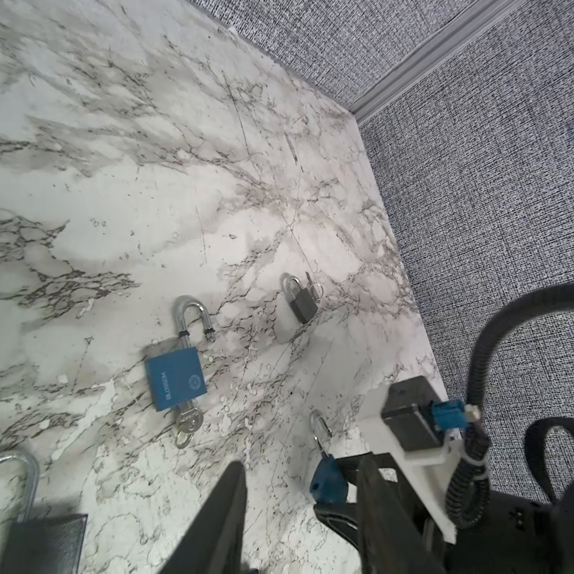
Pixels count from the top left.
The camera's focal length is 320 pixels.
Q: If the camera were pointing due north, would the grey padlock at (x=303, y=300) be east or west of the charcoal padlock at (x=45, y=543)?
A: East
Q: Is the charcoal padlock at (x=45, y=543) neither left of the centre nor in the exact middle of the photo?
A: No
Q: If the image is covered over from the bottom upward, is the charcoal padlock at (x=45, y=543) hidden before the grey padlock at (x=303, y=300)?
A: Yes
